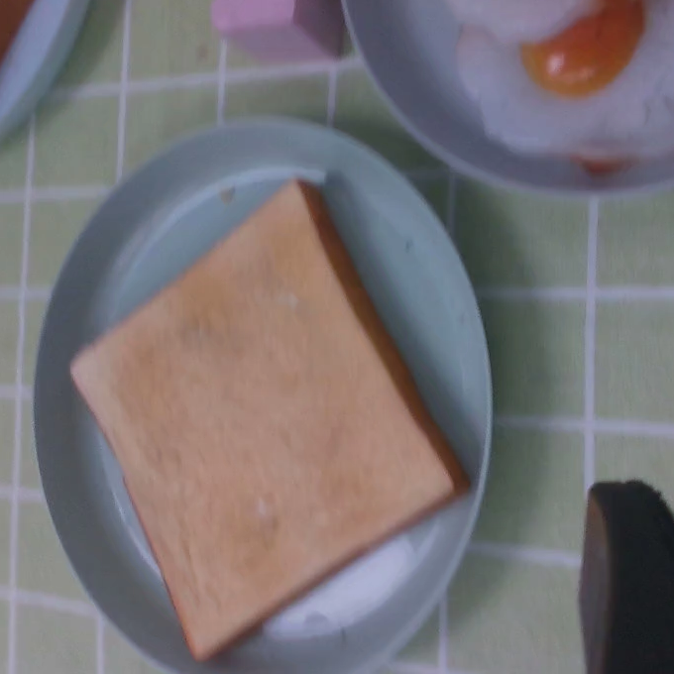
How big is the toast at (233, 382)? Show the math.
Real span ≈ 12.1 cm
Edges: (179, 278), (333, 573)
Apparent span = √((333 - 179)² + (573 - 278)²) = 333 px
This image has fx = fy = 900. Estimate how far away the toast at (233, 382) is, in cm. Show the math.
Depth = focal length × real span / apparent span = 900 × 12.1 / 333 = 32.7 cm
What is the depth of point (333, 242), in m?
0.320
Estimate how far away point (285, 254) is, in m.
0.318
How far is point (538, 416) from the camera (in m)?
0.297
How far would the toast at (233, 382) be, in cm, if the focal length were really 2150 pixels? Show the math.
Depth = focal length × real span / apparent span = 2150 × 12.1 / 333 = 78.1 cm
